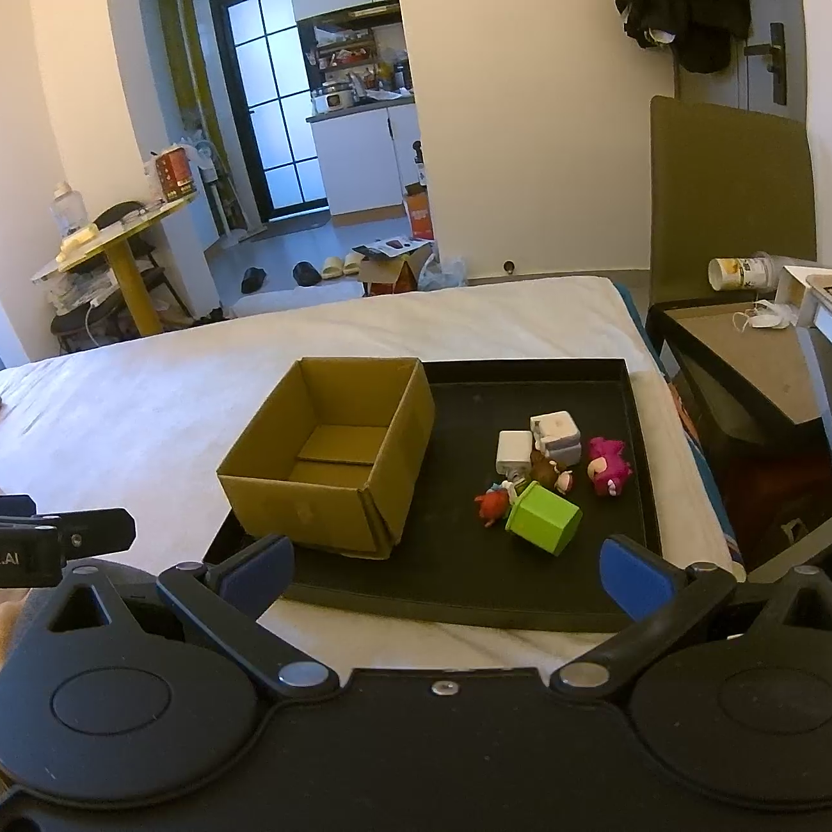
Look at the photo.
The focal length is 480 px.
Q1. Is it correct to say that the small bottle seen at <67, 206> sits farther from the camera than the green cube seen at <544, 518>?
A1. Yes

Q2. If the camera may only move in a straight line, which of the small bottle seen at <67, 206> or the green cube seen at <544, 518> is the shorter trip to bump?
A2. The green cube

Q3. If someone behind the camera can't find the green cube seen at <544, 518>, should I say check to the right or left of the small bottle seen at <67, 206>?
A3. Right

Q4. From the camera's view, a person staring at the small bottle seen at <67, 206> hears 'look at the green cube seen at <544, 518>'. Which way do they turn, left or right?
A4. Right

